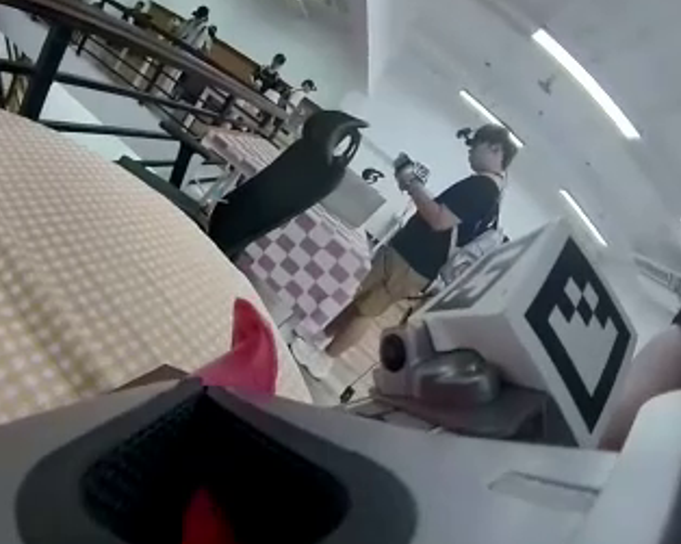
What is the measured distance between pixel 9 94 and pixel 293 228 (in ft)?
19.952

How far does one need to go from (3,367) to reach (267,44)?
8204 mm

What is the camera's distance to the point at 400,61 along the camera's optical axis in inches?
273.81

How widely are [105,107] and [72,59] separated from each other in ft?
3.736

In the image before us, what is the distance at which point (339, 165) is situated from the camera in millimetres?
1102

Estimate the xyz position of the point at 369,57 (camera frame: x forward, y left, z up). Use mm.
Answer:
(4826, -695, 3352)

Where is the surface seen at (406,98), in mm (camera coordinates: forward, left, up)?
(7303, -1734, 3859)

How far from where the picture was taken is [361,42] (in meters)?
4.216

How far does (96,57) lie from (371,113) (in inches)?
235.70

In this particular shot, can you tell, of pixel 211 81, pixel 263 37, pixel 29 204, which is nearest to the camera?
pixel 29 204

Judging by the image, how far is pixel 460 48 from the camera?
596.2 centimetres

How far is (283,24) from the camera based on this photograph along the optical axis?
6.224 meters

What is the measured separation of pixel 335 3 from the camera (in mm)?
5680

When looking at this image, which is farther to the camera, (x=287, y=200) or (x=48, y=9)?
(x=287, y=200)

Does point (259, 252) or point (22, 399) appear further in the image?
point (259, 252)

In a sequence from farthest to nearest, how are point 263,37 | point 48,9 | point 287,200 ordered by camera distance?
point 263,37
point 287,200
point 48,9

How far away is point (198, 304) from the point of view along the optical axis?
21.15 inches

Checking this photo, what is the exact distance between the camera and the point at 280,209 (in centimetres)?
113.7

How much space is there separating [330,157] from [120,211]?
740 millimetres

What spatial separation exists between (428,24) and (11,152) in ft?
24.634

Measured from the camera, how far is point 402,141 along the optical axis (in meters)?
7.682

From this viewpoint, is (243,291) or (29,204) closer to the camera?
(29,204)

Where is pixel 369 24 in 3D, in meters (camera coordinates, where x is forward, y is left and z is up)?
(3.502, -0.583, 2.914)
